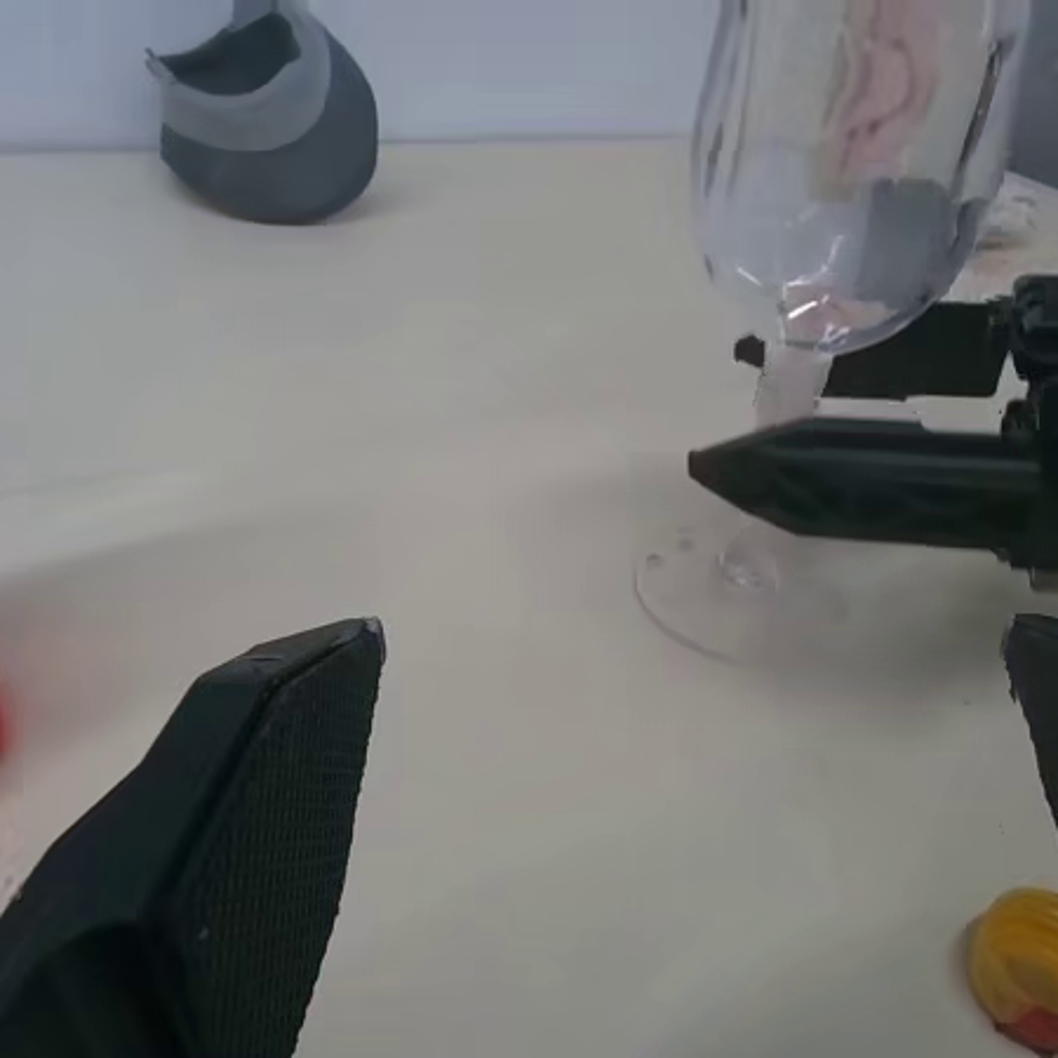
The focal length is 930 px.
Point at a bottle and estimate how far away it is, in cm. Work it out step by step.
Location: (852, 130)
Endpoints: (694, 177), (1000, 177)
Span in pixels = 1000 − 694 = 306 px
True span ≈ 6.6 cm
Depth = focal length × true span ÷ span in pixels = 930 × 6.6 ÷ 306 = 20.1 cm
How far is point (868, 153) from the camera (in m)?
0.190
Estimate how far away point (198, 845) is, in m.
0.061
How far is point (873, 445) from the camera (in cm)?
20.9
